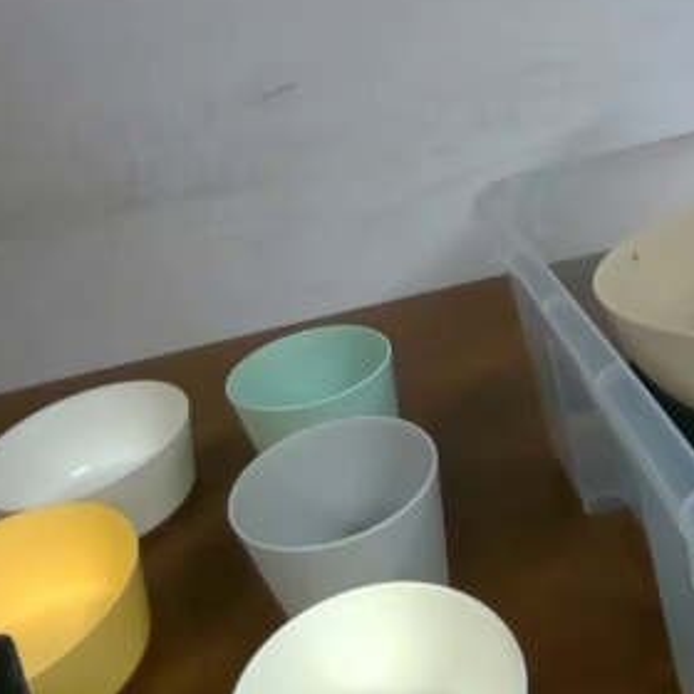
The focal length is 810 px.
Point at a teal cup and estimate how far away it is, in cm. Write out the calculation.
Position in the image: (313, 377)
Opposite edges: (234, 404), (390, 362)
Size in pixels = √((390 - 234)² + (404 - 362)²) = 162 px
Actual size ≈ 7.5 cm
Distance from the camera = focal length · actual size / size in pixels = 810 · 7.5 / 162 = 37.5 cm
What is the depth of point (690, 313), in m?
0.35
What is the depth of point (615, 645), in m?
0.30
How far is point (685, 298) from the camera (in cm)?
35.0
